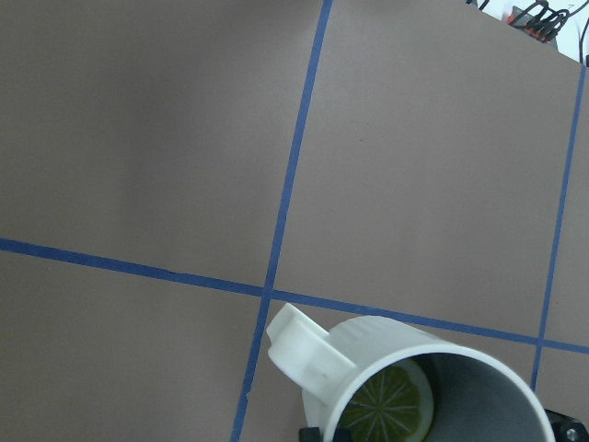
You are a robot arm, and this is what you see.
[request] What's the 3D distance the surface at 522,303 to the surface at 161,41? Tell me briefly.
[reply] Best guess: 0.532 m.
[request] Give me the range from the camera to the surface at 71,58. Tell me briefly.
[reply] Depth: 0.379 m.
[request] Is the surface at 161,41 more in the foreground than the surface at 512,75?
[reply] Yes
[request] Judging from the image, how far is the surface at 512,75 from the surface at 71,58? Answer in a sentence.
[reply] It's about 0.521 m.
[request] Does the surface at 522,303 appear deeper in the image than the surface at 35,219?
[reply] Yes
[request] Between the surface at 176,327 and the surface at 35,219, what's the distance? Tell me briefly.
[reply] Around 0.155 m, point to point.
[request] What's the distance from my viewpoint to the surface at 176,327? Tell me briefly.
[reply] Somewhere near 0.406 m.
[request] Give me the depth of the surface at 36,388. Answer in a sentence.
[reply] It's about 0.364 m away.
